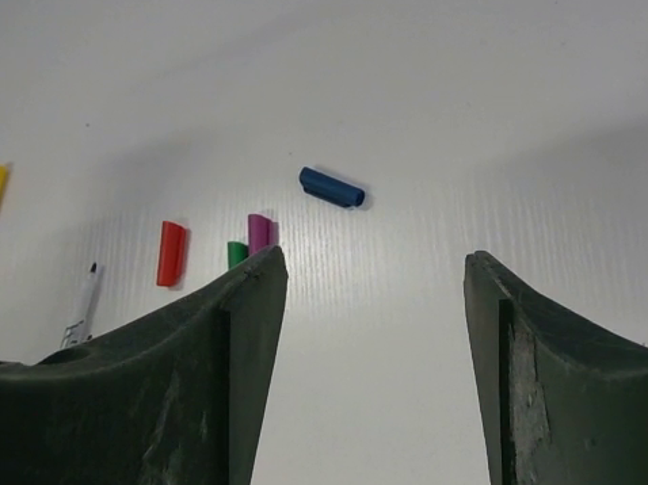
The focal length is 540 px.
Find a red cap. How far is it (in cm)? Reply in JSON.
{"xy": [172, 249], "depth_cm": 33.8}
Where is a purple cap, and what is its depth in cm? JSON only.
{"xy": [259, 226], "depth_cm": 32.2}
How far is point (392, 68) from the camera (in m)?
0.336
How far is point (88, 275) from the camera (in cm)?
35.7
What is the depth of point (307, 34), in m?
0.367
